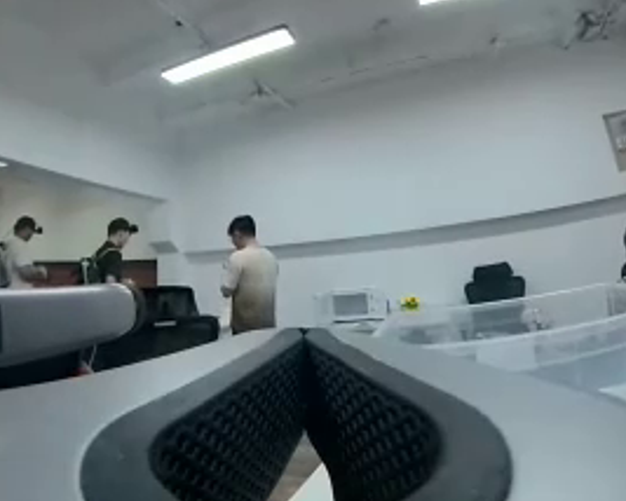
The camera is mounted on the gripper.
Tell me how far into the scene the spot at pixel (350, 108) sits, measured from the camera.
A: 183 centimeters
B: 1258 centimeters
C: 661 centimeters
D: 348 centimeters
D: 348 centimeters
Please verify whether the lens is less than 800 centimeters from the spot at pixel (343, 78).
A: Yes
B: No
A: Yes
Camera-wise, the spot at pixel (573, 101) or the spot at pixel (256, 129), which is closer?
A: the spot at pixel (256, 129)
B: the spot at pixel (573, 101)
B: the spot at pixel (573, 101)
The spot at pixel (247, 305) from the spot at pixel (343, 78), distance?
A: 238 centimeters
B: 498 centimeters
A: 238 centimeters
